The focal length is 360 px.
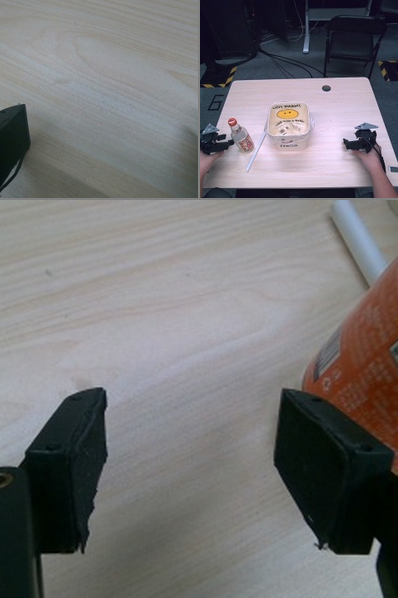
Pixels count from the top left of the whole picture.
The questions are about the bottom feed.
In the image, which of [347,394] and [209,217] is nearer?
[347,394]

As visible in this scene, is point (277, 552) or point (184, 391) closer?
point (277, 552)

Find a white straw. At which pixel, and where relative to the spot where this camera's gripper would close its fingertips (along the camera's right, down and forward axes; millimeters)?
(359, 245), offset (88, -91, 90)

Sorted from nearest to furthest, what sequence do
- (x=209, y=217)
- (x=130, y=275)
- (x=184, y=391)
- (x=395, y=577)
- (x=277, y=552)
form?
1. (x=395, y=577)
2. (x=277, y=552)
3. (x=184, y=391)
4. (x=130, y=275)
5. (x=209, y=217)

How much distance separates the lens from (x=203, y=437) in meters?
0.148

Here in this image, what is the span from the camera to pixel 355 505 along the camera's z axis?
0.076 meters

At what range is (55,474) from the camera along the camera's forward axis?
70mm

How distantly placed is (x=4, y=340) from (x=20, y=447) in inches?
2.08

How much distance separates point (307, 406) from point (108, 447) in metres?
0.080

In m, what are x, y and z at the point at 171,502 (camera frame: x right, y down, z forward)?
(-0.011, 0.039, 0.135)

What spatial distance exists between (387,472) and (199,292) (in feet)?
0.434

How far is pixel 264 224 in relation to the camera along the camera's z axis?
21.0 cm

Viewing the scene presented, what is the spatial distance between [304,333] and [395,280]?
0.089m

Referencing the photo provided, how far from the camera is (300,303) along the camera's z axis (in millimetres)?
187

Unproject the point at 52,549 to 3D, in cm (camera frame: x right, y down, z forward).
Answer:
(-3.1, 3.2, 7.4)

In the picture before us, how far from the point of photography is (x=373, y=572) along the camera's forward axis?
136mm

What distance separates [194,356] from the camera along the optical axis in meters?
0.164

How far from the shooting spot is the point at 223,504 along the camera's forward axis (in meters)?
0.137
